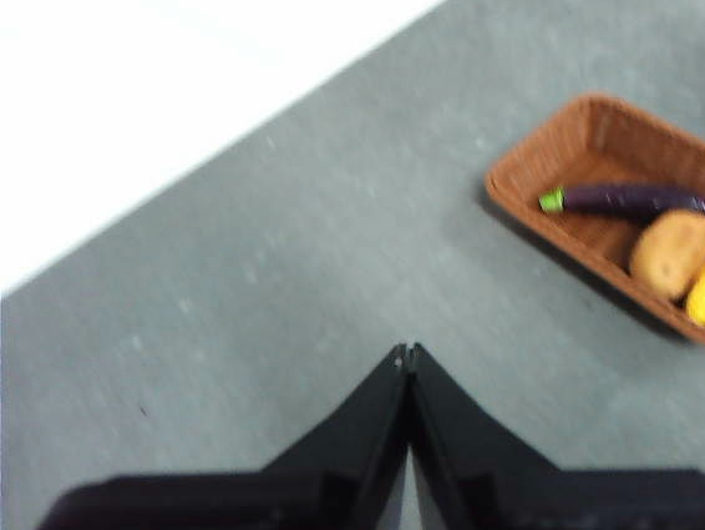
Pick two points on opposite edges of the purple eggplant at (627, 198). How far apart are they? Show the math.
True size ≈ 3.5 cm
Edge pixels: (627, 183), (627, 216)
Apparent size = 216 - 183 = 33 px
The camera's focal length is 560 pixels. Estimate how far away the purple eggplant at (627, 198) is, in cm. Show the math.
Distance from the camera = focal length · true size / apparent size = 560 · 3.5 / 33 = 59.4 cm
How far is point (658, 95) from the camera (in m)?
0.74
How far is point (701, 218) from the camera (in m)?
0.55
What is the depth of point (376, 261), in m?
0.66
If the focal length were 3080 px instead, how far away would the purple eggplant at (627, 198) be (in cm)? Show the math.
Distance from the camera = focal length · true size / apparent size = 3080 · 3.5 / 33 = 326.7 cm
